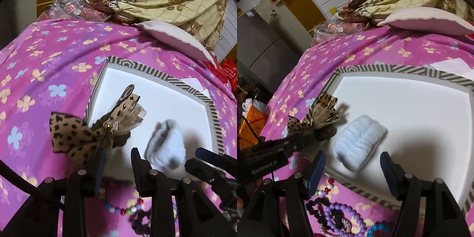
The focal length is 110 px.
How far does the fluffy pale-blue scrunchie located at (359, 142) lie from the point of view of this shot (cm)? Roughly is fine.
Answer: 14 centimeters.
How far is point (259, 118) away from the fluffy pale-blue scrunchie located at (359, 142) (cm)? Roughly is fine.
Answer: 54 centimeters.
Give me the depth of point (304, 53). Give it in cm. Roughly is fine.
Answer: 62 centimeters.
Determine whether point (259, 118) is located at a distance greater than 20 centimeters from the camera.
Answer: Yes.
Find the depth of point (311, 169). Give it in cm. Roughly is fine.
Answer: 8 centimeters.
